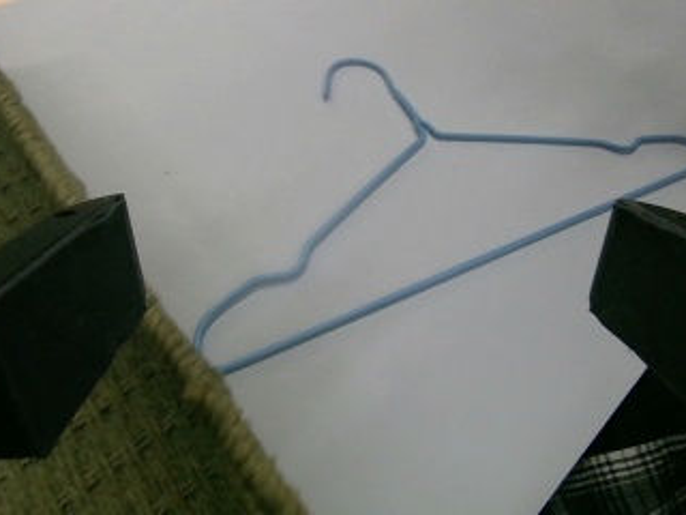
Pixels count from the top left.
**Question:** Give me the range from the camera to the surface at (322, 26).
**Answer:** I'd say 15.6 in.

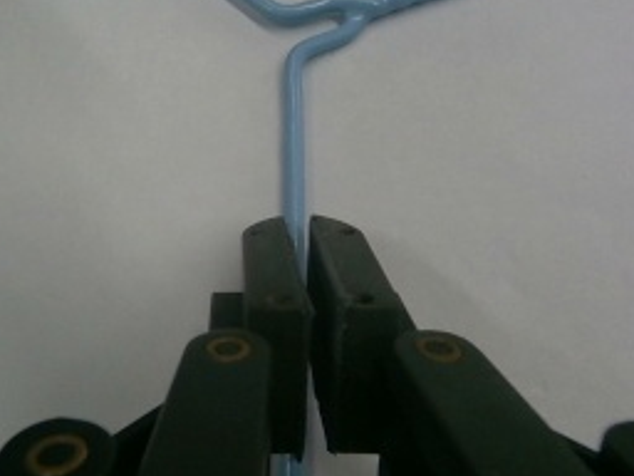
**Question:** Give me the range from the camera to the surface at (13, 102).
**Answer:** I'd say 4.7 in.

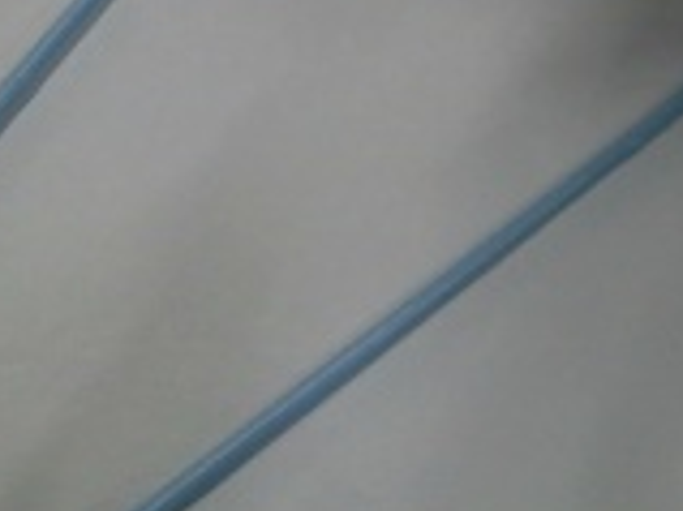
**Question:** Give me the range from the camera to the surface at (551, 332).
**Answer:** I'd say 7.8 in.

